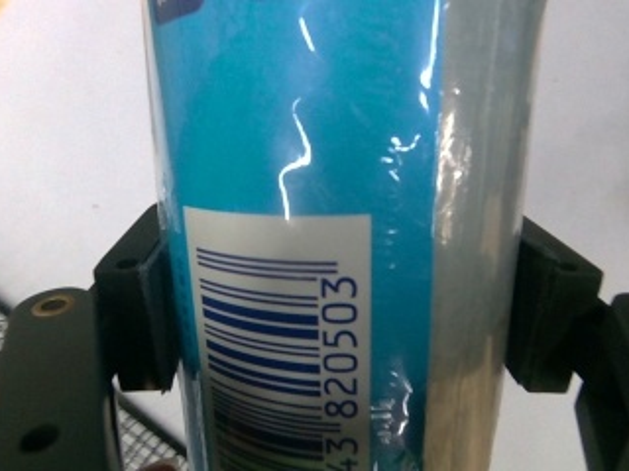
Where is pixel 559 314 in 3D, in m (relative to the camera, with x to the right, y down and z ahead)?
(0.045, 0.015, 0.079)

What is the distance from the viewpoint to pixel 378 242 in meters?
0.062

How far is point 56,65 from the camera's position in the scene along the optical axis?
0.892 feet

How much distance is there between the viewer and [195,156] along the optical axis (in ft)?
0.211

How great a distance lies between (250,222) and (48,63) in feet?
0.945

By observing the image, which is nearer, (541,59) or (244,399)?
(244,399)

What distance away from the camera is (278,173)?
0.061 metres

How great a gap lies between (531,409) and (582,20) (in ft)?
0.830

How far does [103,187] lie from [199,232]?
0.241 metres

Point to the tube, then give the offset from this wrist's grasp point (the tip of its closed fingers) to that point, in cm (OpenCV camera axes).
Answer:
(317, 197), offset (-0.6, -0.7, -5.1)

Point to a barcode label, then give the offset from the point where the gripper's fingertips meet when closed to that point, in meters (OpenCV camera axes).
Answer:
(278, 344), offset (-0.012, 0.015, -0.045)

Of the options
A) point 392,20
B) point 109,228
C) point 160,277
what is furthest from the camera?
point 109,228

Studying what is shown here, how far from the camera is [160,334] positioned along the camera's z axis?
0.079 meters

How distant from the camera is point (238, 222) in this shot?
6.4 centimetres

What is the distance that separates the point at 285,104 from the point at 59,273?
274 mm

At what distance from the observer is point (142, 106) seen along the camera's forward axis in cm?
27.4

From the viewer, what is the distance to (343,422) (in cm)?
6.9

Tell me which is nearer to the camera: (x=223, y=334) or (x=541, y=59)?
(x=223, y=334)

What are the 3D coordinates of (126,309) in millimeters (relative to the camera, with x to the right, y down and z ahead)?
(-34, 13, 75)
